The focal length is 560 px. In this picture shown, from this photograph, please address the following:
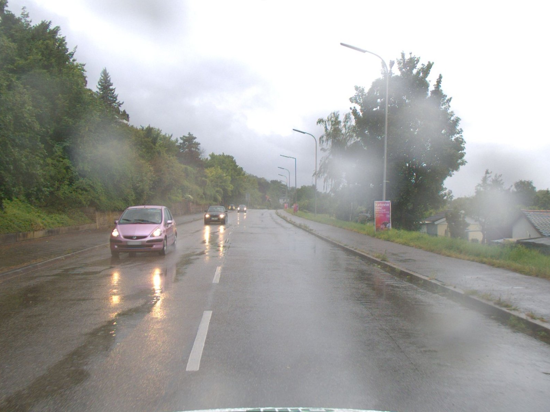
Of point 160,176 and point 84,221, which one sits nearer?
point 84,221

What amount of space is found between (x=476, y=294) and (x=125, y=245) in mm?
11240

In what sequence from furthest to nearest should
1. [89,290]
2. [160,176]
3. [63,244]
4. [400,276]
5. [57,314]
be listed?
[160,176] → [63,244] → [400,276] → [89,290] → [57,314]

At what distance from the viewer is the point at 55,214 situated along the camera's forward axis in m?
27.0

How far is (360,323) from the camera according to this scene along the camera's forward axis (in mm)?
7461

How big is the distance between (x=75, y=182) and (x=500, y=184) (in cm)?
2665

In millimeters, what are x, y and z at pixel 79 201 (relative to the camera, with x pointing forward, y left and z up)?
(28050, 9934, 203)

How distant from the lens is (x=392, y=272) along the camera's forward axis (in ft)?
46.9

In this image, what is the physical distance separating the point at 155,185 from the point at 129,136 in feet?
16.7

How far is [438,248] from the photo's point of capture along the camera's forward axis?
1809 centimetres

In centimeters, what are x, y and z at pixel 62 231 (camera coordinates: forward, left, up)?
(2486, 960, -108)

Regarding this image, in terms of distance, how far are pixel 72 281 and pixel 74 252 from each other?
18.8 ft

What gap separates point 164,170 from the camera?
45551mm

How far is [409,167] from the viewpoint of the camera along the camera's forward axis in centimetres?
4172

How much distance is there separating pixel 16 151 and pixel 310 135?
1654 inches

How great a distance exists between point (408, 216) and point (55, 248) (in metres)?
31.2

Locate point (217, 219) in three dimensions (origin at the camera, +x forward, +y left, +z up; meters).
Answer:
(44.67, 4.69, -1.01)

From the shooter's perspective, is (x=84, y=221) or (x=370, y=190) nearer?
(x=84, y=221)

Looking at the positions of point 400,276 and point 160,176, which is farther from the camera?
point 160,176

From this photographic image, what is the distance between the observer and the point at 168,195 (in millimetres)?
55169

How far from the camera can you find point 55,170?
2658 centimetres

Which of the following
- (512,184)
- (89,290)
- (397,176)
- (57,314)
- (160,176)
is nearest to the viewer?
(57,314)

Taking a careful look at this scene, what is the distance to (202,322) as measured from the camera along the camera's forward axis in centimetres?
745
